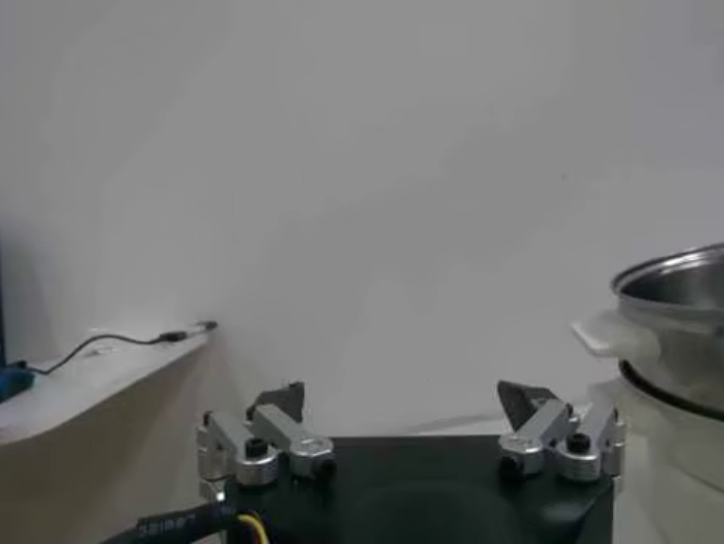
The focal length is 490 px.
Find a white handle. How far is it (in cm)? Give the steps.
Position in the image: (613, 339)
Opposite edges: (575, 335), (653, 335)
Size in pixels = 653 − 575 = 78 px
Physical size ≈ 5.6 cm
Depth = focal length × physical size ÷ size in pixels = 490 × 5.6 ÷ 78 = 35.2 cm
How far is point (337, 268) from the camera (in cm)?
70.6
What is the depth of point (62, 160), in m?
0.73
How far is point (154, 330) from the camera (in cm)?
74.5
